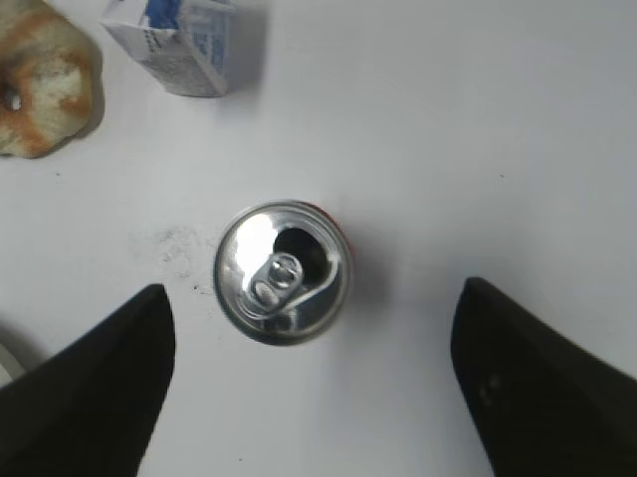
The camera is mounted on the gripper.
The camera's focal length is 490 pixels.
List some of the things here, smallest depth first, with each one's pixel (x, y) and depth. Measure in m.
silver soda can: [282, 272], 0.174 m
blue and white box: [183, 44], 0.226 m
brown bagel: [46, 95], 0.289 m

